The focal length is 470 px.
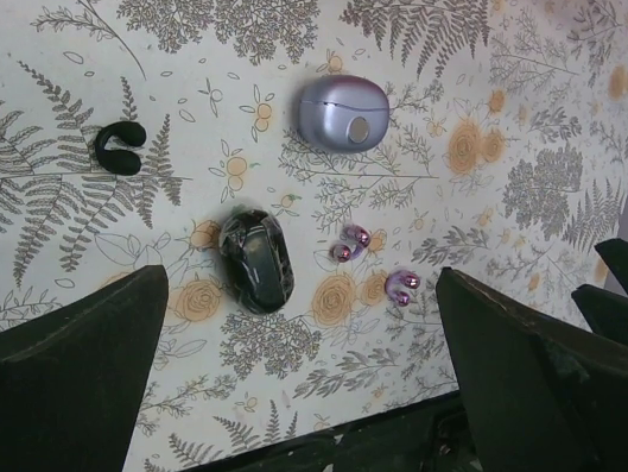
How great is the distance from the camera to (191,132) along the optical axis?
25.2 cm

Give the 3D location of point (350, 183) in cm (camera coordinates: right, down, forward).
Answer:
(2.6, -3.7, 32.8)

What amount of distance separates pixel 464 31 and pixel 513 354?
13.01 inches

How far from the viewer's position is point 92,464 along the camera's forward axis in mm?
100

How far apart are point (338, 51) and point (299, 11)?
37 millimetres

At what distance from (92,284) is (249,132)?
0.120 meters

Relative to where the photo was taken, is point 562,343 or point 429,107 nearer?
point 562,343

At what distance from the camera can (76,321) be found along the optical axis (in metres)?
0.096

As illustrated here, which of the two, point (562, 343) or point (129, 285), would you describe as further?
point (129, 285)

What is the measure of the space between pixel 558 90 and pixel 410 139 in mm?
216

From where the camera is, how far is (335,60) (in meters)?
0.296

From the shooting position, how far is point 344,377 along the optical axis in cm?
37.2

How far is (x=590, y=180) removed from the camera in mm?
548

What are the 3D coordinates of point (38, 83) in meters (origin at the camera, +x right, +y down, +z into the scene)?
(-0.124, -0.069, 0.204)

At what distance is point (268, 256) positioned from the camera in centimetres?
27.1

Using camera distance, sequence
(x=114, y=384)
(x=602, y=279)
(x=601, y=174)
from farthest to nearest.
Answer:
(x=602, y=279)
(x=601, y=174)
(x=114, y=384)

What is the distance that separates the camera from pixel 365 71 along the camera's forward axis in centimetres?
31.2

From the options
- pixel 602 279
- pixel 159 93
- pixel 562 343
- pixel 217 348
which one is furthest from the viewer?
pixel 602 279

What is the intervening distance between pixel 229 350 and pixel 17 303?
0.126 metres

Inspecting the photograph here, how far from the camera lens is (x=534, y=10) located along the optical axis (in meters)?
0.409

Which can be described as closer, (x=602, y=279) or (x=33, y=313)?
(x=33, y=313)

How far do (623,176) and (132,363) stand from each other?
67.0cm

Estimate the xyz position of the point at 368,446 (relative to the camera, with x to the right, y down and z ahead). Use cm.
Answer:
(4.8, 18.5, 41.6)
